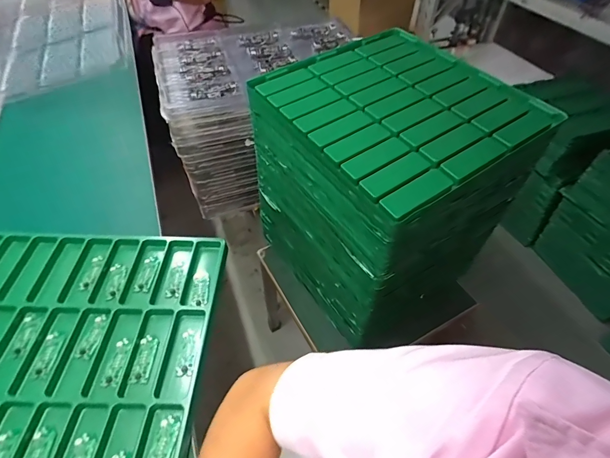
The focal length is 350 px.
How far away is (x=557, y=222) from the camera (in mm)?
1266

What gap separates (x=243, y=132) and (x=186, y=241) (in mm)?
396

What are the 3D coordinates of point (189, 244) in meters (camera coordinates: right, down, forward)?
(-0.181, 0.024, 0.549)

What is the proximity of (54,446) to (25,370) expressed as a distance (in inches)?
4.15

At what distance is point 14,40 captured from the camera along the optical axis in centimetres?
92.2

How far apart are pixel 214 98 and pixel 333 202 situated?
429mm

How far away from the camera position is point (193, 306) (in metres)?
0.478

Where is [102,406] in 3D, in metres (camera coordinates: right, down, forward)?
(-0.232, 0.203, 0.402)

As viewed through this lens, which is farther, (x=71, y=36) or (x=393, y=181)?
(x=71, y=36)

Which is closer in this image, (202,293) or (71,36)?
(202,293)

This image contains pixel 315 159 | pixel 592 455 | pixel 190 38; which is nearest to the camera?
pixel 592 455

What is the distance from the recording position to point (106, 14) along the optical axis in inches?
35.66

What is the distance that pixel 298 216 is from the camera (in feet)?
2.346

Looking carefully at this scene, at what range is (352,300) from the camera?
65.2 centimetres

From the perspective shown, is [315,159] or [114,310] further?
[315,159]

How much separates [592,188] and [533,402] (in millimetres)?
1222

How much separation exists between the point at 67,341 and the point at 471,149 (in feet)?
2.195

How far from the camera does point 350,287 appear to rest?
0.635 m

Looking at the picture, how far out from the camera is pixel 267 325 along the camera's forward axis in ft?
4.241

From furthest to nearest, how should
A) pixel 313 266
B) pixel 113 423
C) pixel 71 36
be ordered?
pixel 71 36, pixel 313 266, pixel 113 423

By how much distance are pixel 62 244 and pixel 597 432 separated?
640mm

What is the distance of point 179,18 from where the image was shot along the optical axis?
1.230 m

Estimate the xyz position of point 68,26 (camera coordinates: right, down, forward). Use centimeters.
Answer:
(-60.5, -51.8, 90.1)
